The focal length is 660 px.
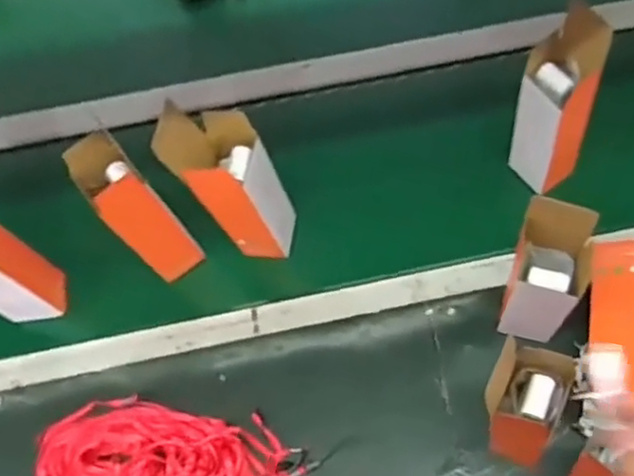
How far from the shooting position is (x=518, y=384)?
594 mm

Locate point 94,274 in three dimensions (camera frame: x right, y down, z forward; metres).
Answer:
(-0.303, 0.060, 1.010)

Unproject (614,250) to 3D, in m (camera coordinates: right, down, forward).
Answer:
(0.336, 0.013, 0.703)

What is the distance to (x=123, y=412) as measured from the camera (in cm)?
80.9

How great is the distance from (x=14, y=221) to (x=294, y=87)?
416mm

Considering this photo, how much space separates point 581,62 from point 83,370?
2.267 feet

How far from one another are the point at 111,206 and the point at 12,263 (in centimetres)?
16.0

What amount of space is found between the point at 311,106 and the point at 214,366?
38.8 cm

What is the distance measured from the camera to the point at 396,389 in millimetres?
765

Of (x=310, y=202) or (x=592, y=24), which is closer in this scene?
(x=592, y=24)

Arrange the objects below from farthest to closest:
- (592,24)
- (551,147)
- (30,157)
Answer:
(30,157) → (551,147) → (592,24)

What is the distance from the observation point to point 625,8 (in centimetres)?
90.5

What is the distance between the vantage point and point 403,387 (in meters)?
0.764

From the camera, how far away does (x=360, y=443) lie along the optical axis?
749 millimetres

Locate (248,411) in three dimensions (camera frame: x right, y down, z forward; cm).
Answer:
(-7.7, 21.1, 79.6)

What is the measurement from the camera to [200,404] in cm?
81.9

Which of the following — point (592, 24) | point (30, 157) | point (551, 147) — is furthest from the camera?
point (30, 157)

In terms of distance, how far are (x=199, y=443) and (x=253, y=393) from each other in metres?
0.085

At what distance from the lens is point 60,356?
0.879 m

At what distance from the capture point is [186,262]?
0.872 metres

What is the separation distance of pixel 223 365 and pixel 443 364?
10.47 inches
